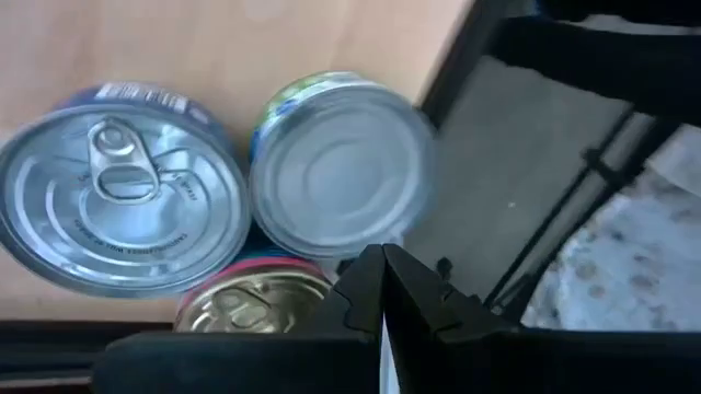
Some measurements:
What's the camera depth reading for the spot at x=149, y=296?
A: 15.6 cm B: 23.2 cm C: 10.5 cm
A
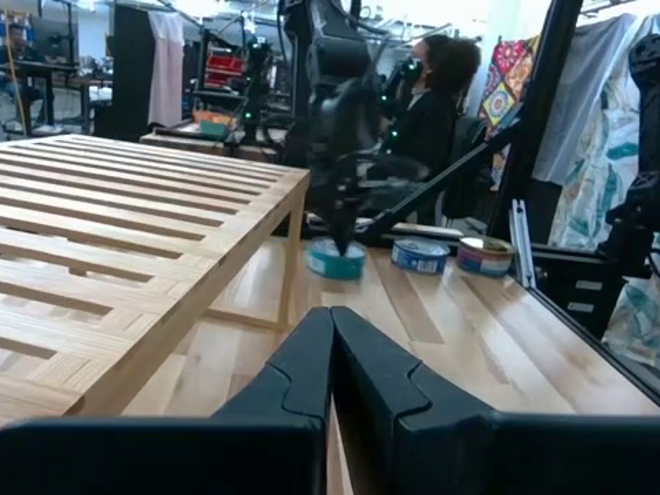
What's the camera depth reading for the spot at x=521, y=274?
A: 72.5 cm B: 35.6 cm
A
